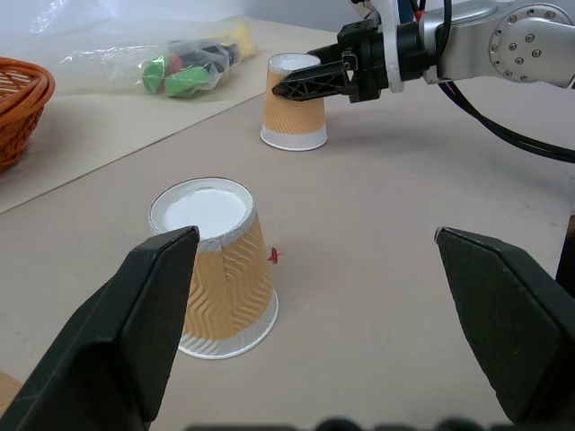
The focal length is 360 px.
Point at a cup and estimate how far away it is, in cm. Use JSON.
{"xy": [232, 301], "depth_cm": 18.1}
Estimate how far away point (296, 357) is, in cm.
19.7
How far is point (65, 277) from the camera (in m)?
0.24
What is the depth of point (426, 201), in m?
0.31
